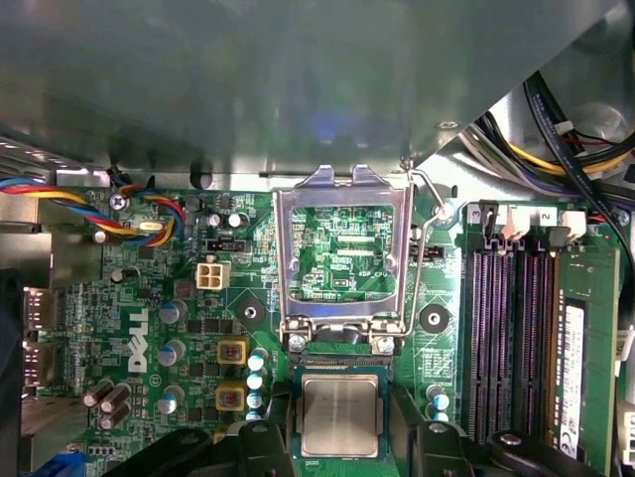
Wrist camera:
Work out how far the spot at pixel [614, 240] is from the camera's viewpoint. Tell me briefly.
Looks like 6.2 inches.

Which is closest to the camera between the spot at pixel [106, 369] and the spot at pixel [113, 81]? Answer in a sentence.
The spot at pixel [113, 81] is the nearer one.

Pick the nearer of the spot at pixel [384, 63] and the spot at pixel [502, 205]. Answer in a sentence.
The spot at pixel [384, 63] is closer.

If I'm looking through this camera, how far away is the spot at pixel [332, 122]? Answer in a sentence.
It's roughly 3.7 inches from the lens.

Estimate the distance between the camera and the spot at pixel [46, 103]. Answer in a sentence.
I'd estimate 3.4 inches.

